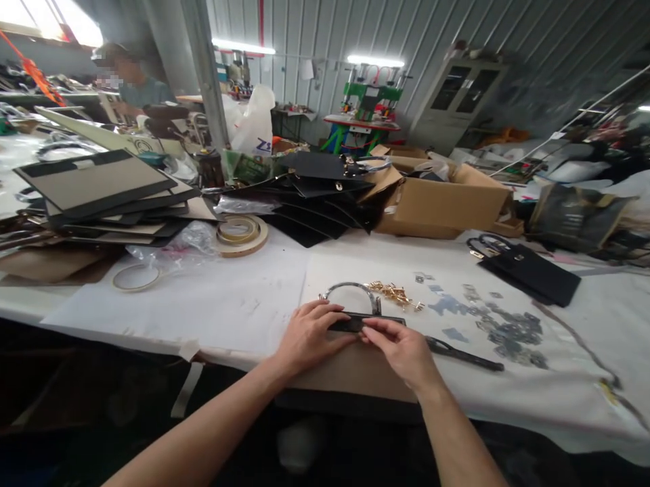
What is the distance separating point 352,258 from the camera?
2.050 feet

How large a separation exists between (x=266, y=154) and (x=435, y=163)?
2.174 ft

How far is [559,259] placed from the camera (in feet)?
2.825

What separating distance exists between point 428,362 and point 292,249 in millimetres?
428

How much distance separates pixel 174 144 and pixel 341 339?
111.6cm

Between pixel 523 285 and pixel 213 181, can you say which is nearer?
pixel 523 285

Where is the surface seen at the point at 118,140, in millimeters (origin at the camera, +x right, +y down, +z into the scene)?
(-880, -583, 835)

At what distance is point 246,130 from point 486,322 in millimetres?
1086

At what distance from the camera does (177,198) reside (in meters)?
0.506

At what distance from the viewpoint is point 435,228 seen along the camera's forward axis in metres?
0.725

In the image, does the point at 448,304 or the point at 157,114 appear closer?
the point at 448,304

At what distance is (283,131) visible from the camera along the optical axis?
14.080 feet

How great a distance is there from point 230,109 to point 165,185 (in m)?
0.517

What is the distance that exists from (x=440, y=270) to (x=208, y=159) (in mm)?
880

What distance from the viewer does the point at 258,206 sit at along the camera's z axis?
2.242 feet

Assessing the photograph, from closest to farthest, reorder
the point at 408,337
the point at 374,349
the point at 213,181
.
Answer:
the point at 408,337, the point at 374,349, the point at 213,181

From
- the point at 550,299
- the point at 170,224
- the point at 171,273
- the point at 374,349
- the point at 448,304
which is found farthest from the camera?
the point at 550,299

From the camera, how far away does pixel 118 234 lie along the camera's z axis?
437 millimetres

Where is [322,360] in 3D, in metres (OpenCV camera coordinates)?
(-0.005, 0.252, 0.342)

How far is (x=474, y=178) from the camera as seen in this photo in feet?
2.658

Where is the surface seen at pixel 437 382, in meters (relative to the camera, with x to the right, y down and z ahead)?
(0.153, 0.253, 0.305)

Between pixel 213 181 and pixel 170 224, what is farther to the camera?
pixel 213 181

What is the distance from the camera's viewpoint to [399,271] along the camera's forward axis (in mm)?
618
